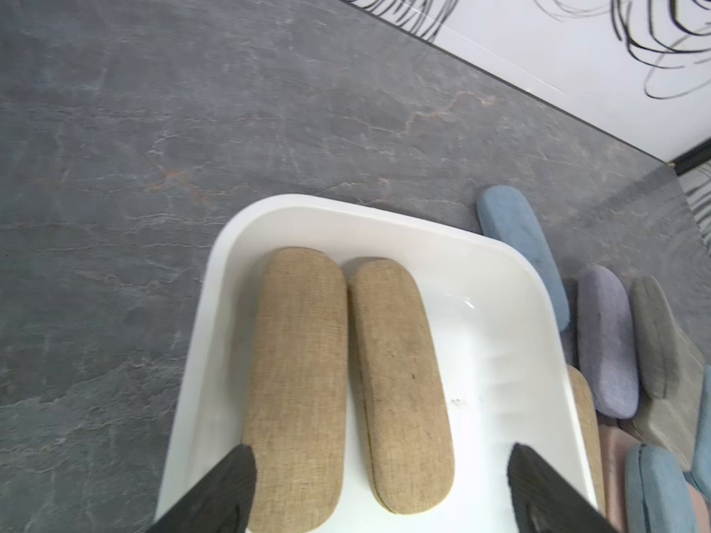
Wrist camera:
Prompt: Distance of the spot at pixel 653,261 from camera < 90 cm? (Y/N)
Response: Y

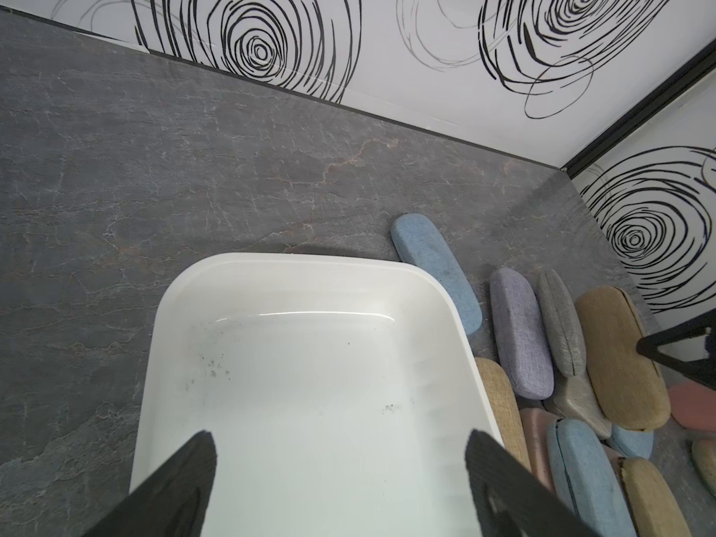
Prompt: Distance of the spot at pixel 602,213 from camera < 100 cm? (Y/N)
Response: Y

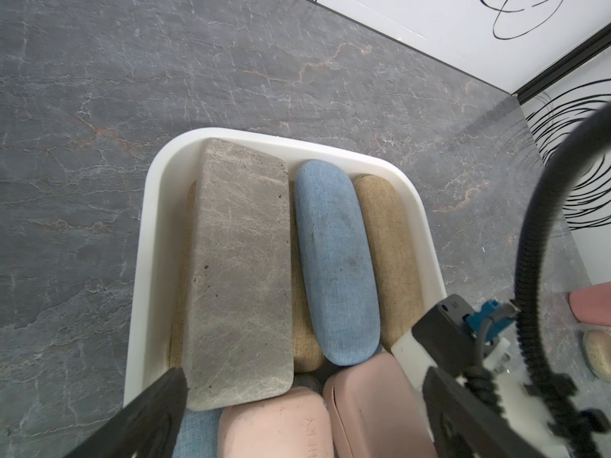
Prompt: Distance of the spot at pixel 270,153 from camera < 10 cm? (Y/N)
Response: N

